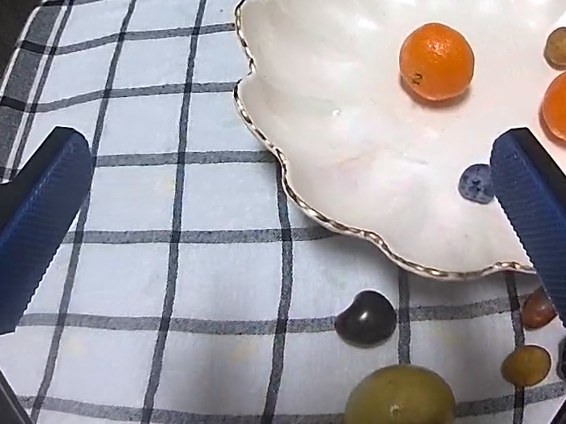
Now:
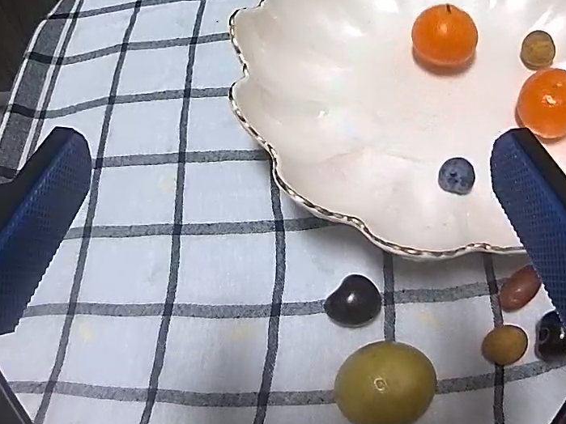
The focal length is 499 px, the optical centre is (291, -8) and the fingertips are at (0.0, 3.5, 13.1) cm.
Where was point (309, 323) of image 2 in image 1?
[317, 341]
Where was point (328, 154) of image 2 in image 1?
[338, 157]
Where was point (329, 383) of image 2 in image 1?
[338, 406]
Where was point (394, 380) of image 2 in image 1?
[411, 408]
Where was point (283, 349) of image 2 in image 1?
[288, 369]
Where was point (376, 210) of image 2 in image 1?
[392, 221]
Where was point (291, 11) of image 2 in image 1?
[300, 2]
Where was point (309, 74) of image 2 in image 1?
[320, 70]
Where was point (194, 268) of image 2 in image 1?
[194, 279]
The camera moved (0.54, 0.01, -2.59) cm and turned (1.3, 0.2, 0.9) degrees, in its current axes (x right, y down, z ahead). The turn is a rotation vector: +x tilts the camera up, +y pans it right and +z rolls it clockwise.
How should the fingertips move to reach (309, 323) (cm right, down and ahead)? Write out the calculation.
Same point in image 1: (317, 341)
Lens distortion: too large to triangulate
Estimated depth: about 22.6 cm
Right of the camera: about 1.0 cm
Down from the camera: about 17.9 cm
From the fingertips = (right, down, depth) - fingertips = (1.0, 17.9, 22.6) - (0.0, 3.5, 13.1) = (1.0, 14.4, 9.5) cm
Between the fingers? no
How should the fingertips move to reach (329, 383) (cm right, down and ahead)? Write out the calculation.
Same point in image 1: (338, 406)
Lens distortion: too large to triangulate
Estimated depth: about 19.8 cm
Right of the camera: about 1.9 cm
Down from the camera: about 20.1 cm
From the fingertips = (right, down, depth) - fingertips = (1.9, 20.1, 19.8) - (0.0, 3.5, 13.1) = (1.9, 16.6, 6.7) cm
Between the fingers? no
